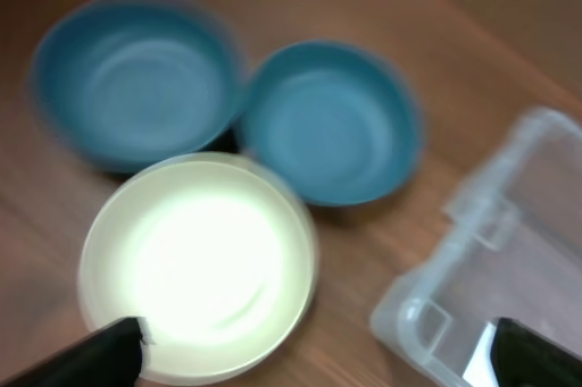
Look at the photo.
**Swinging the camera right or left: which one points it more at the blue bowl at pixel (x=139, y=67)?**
Left

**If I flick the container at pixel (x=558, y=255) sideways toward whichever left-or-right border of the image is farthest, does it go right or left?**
Left

